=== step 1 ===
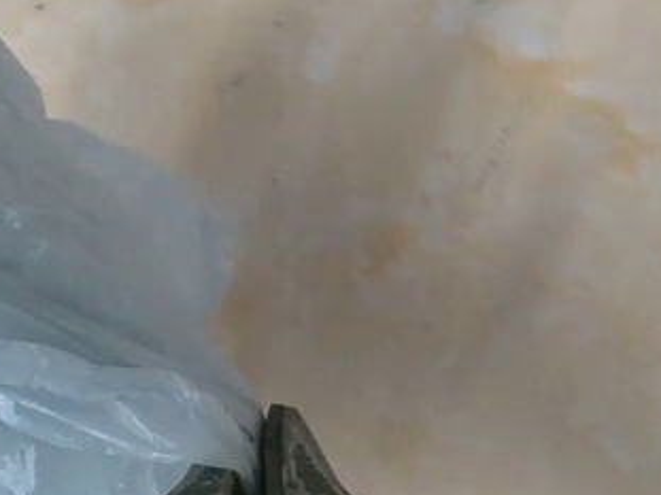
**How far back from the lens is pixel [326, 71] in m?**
0.24

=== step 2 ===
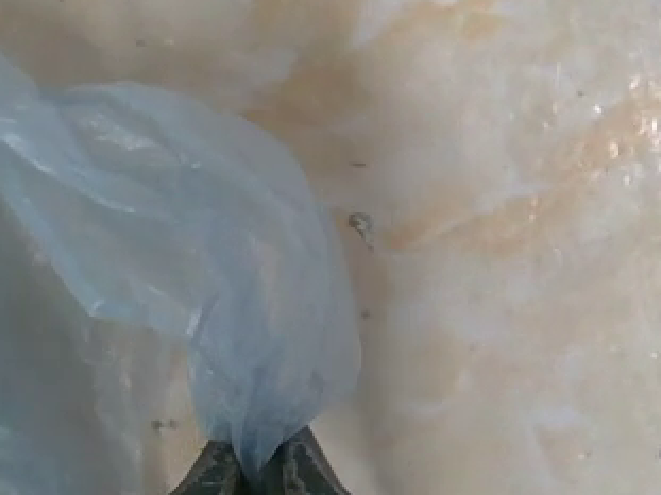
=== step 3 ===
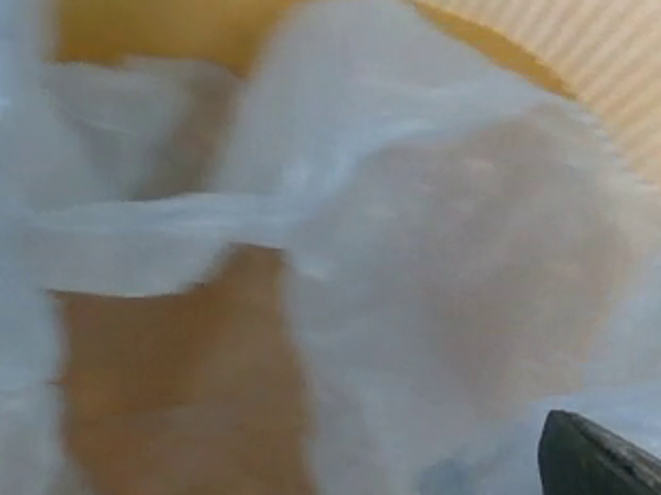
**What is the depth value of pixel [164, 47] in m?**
0.32

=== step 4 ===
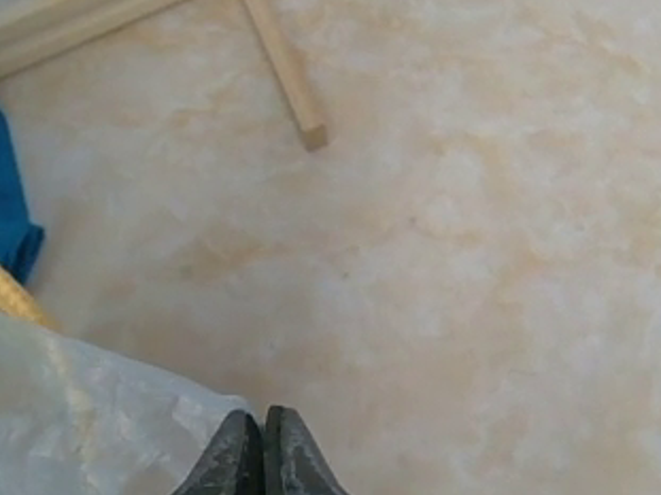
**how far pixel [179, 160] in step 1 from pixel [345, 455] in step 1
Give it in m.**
0.10

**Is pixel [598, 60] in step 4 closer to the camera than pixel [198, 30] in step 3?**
No

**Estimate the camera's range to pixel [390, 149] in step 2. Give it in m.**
0.15

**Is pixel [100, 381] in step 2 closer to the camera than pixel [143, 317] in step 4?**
Yes

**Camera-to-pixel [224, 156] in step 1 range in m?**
0.26

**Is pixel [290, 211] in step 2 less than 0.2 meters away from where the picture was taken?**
Yes

